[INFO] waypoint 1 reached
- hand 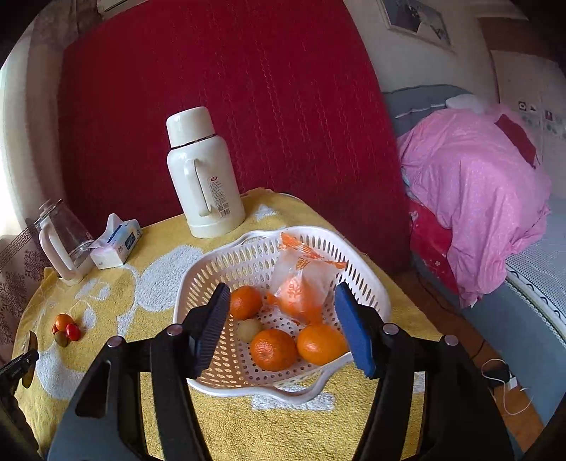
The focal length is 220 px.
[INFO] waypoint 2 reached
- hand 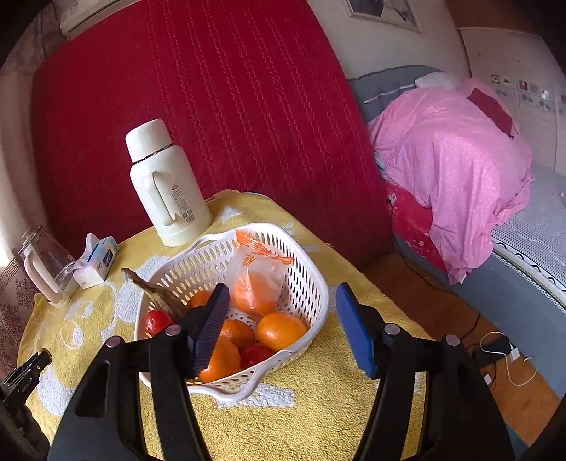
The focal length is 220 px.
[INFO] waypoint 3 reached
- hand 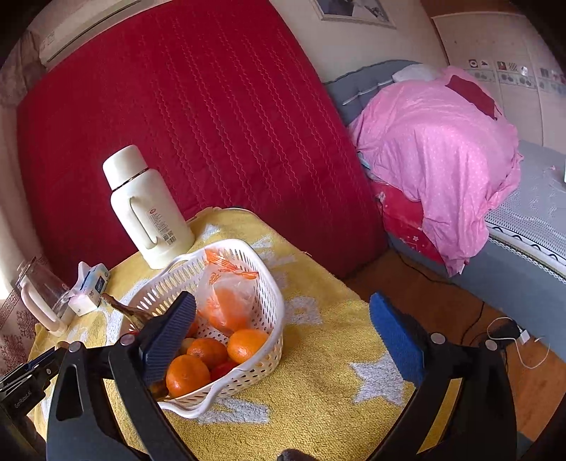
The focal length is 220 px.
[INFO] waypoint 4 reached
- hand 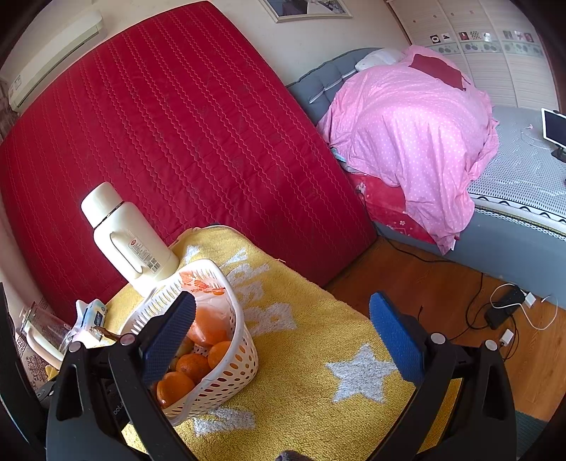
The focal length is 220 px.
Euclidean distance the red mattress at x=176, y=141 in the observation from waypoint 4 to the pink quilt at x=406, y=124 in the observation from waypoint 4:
967 millimetres
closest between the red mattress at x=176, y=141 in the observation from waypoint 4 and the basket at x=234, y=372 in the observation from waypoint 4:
The basket
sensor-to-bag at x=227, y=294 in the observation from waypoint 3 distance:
191 millimetres
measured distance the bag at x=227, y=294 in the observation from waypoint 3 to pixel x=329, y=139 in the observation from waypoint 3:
987 millimetres
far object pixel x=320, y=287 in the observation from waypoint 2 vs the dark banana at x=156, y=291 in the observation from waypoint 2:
The dark banana at x=156, y=291 in the observation from waypoint 2
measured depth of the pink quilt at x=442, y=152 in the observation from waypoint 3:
634 millimetres
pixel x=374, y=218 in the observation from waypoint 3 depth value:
1110 millimetres
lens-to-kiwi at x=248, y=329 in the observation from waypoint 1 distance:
196 millimetres
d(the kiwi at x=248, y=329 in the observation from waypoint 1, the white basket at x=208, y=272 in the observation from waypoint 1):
77 millimetres
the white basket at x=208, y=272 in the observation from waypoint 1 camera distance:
228 millimetres
